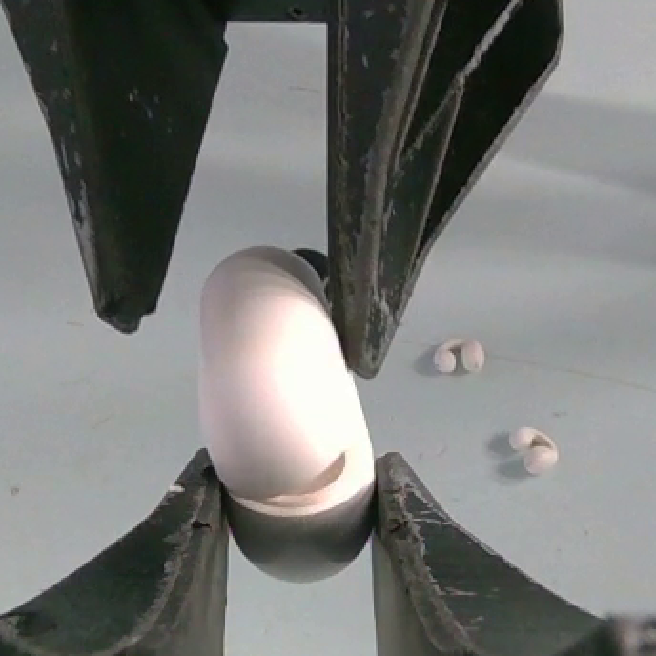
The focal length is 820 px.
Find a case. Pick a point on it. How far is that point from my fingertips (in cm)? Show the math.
Where the fingertips would meet: at (309, 474), depth ≈ 14.9 cm
Case: at (277, 389), depth ≈ 12.2 cm
Ahead = object depth - fingertip depth = 12.2 - 14.9 = -2.7 cm
Right of the fingertips ≈ -0.4 cm
Down from the fingertips ≈ -1.6 cm
Total distance = √(ahead² + right² + down²) = √((-2.7)² + (-0.4)² + (-1.6)²) = 3.2 cm
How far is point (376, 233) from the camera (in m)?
0.14
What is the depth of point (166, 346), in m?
0.47
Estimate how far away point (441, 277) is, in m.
0.50
